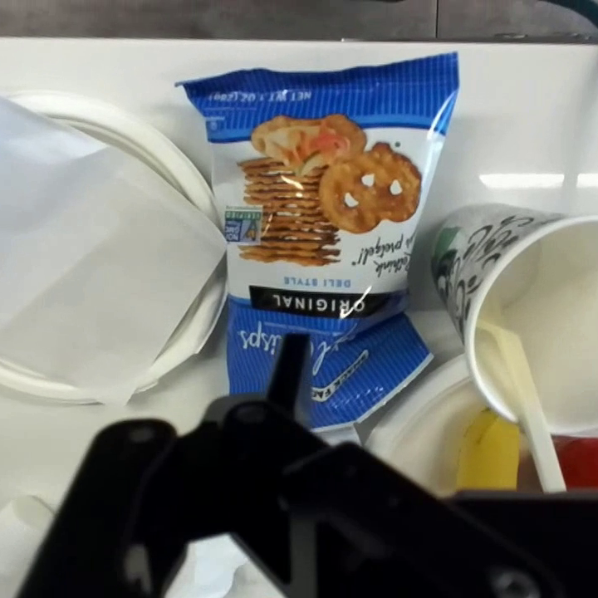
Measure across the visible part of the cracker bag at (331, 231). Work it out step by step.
True size ≈ 16.2 cm
Endpoints: (318, 72), (347, 425)
Apparent size = sqrt((347 - 318)^2 + (425 - 72)^2) = 354 px
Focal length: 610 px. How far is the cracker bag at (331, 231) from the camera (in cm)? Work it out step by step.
Depth = focal length * true size / apparent size = 610 * 16.2 / 354 = 27.9 cm
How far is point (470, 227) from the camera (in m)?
0.28
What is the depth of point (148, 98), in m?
0.28
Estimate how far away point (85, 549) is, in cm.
8.1
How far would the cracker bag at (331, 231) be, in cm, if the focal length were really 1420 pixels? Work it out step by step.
Depth = focal length * true size / apparent size = 1420 * 16.2 / 354 = 65.0 cm
